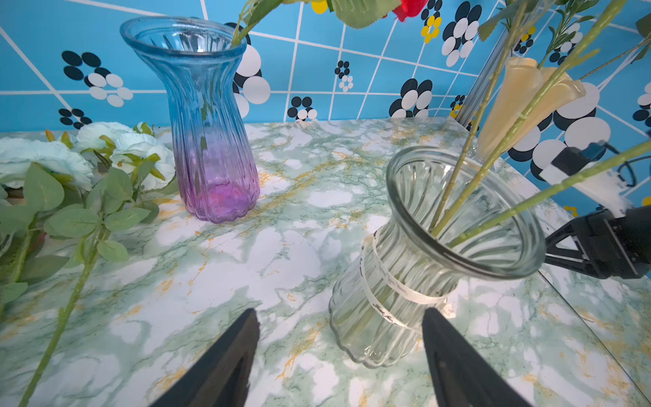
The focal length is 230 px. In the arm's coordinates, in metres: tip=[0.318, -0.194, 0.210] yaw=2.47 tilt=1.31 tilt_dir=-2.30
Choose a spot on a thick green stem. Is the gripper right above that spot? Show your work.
Thick green stem: at (66, 312)
Where the gripper would land: (295, 399)
Offset right in the picture ~ -0.223 m
Offset up in the picture ~ 0.050 m
Picture right, in the arm's axes = (cos(yaw), sin(yaw)) = (cos(2.47), sin(2.47)) = (-0.783, 0.622)
Picture up, in the arm's axes = (-sin(yaw), cos(yaw)) = (-0.622, -0.783)
Move = offset right * picture right + offset up * picture up = -0.223 * (-0.783, 0.622) + 0.050 * (-0.622, -0.783) = (0.144, -0.178) m
New position = tip + move = (0.318, -0.194) + (0.144, -0.178) = (0.462, -0.372) m
Distance to move = sqrt(0.144**2 + (-0.178)**2) = 0.229 m
Lined up (within 0.02 m)? 0.229 >= 0.02, so no
